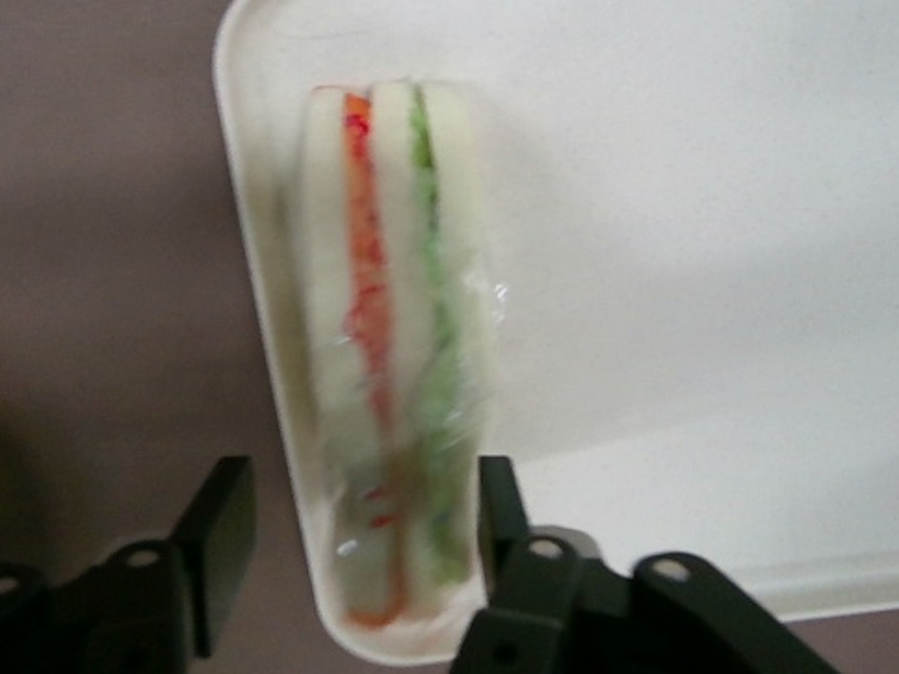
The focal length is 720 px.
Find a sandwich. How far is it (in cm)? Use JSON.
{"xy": [394, 353], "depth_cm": 17.3}
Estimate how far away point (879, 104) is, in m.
0.243
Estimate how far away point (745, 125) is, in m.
0.242
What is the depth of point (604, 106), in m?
0.238
